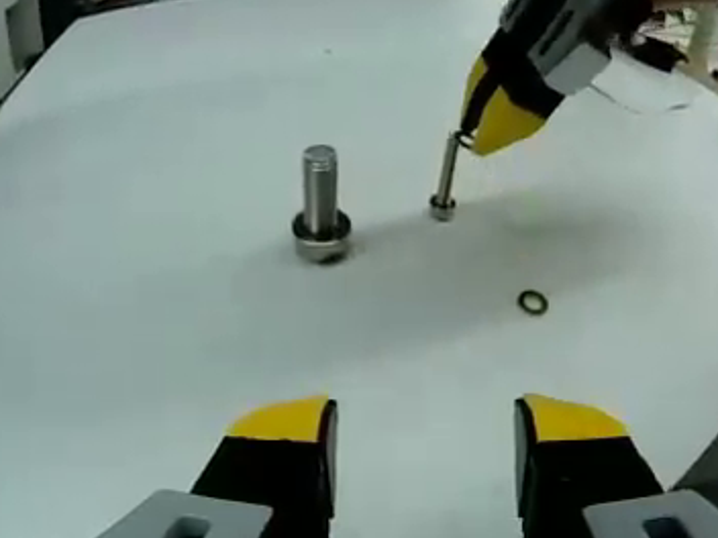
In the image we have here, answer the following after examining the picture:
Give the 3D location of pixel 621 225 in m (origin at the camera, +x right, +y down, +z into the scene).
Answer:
(0.206, -0.030, 0.296)

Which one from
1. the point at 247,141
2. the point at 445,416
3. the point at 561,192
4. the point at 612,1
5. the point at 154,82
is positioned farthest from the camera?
the point at 154,82

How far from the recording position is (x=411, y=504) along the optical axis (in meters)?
0.163

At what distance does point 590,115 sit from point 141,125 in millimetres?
504

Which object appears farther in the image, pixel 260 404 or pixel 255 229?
pixel 255 229

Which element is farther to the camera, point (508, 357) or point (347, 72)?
point (347, 72)

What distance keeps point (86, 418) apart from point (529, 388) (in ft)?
0.736

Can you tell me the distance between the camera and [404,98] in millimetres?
431

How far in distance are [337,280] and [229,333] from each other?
7.0 cm

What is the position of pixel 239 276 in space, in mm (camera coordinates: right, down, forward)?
(-71, 5, 249)

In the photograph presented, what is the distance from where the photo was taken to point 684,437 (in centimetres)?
17.1

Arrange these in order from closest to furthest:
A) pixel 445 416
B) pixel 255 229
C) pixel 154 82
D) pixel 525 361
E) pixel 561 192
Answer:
1. pixel 445 416
2. pixel 525 361
3. pixel 255 229
4. pixel 561 192
5. pixel 154 82

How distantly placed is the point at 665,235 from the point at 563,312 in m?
0.146

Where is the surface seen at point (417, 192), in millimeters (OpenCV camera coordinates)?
(43, -56, 312)

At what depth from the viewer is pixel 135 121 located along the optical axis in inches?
14.92

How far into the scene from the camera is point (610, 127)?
0.426m

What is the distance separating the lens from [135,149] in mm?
342

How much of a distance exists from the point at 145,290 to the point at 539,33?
0.892 ft

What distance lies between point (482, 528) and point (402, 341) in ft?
0.342

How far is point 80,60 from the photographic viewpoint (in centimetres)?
53.2

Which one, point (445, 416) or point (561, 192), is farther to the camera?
point (561, 192)

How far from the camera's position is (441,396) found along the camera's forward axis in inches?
7.91

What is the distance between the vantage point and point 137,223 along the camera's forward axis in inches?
10.86
